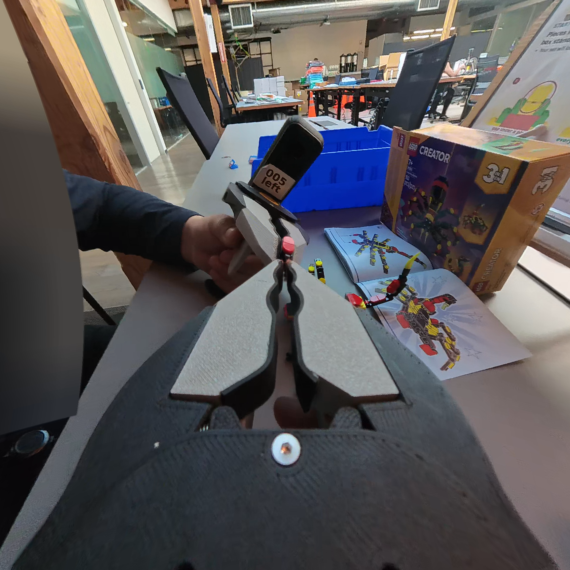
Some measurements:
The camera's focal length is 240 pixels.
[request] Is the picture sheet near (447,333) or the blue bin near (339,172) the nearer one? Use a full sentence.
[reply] Of the picture sheet near (447,333) and the blue bin near (339,172), the camera is closer to the picture sheet.
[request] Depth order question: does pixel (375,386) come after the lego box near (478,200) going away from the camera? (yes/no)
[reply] No
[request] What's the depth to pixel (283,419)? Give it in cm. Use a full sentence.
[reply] The depth of pixel (283,419) is 18 centimeters.
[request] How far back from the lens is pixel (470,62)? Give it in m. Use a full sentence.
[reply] Pixel (470,62) appears at a camera distance of 4.03 meters.
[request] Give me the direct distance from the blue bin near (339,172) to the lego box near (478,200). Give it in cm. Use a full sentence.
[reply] As the crow flies, the blue bin near (339,172) to the lego box near (478,200) is 24 centimeters.
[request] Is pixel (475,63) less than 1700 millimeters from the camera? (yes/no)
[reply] No
